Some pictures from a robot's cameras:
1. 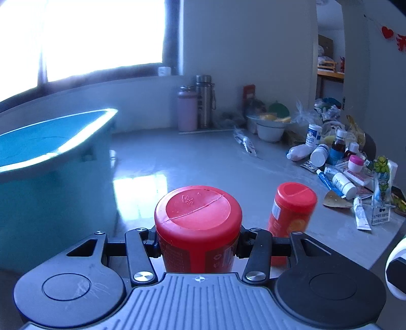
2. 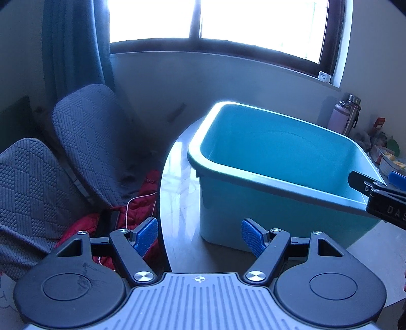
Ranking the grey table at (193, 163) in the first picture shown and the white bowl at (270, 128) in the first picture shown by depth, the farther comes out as the white bowl.
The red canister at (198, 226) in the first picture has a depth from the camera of 9.2 cm.
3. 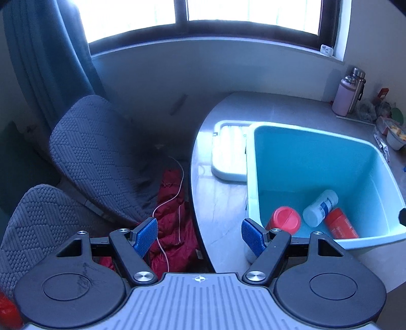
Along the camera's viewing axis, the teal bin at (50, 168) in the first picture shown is 9.8 cm out.
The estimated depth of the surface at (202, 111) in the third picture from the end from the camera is 77.0 cm.
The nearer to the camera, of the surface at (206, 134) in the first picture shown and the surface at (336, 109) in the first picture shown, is the surface at (206, 134) in the first picture shown.
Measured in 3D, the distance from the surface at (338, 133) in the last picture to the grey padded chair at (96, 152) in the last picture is 88.2 cm.
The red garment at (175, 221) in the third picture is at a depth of 65.0 cm.
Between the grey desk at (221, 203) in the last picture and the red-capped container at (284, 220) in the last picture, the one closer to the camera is the red-capped container.
